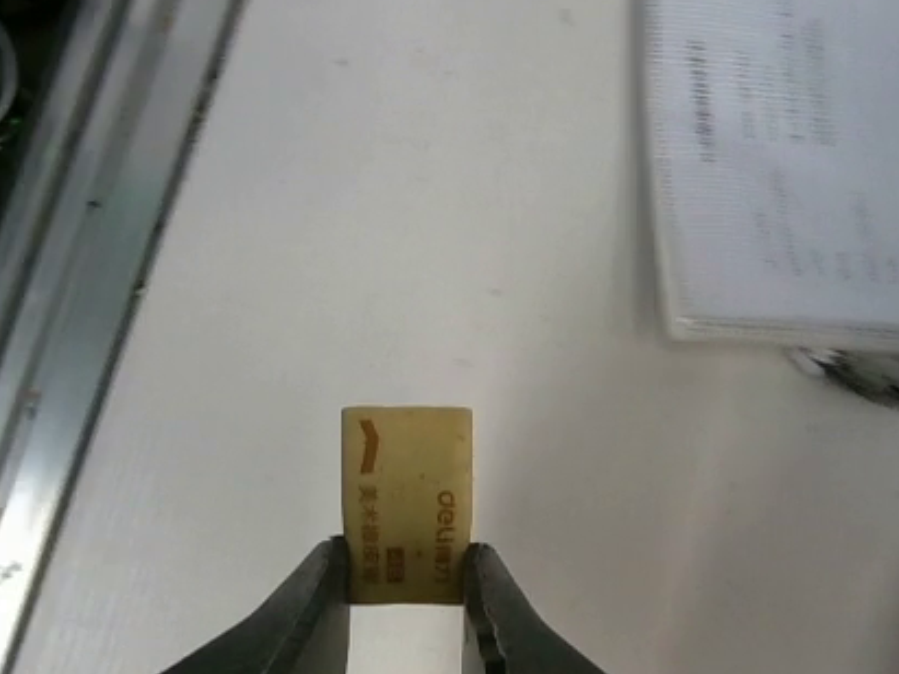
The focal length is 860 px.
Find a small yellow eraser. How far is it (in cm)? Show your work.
Position in the image: (407, 456)
Opposite edges: (406, 408), (406, 602)
Span in pixels = 602 - 408 = 194 px
Physical span ≈ 3.3 cm
Depth = focal length * physical span / span in pixels = 860 * 3.3 / 194 = 14.6 cm
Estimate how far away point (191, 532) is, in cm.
34.1
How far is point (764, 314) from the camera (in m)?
0.352
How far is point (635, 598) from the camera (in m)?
0.365
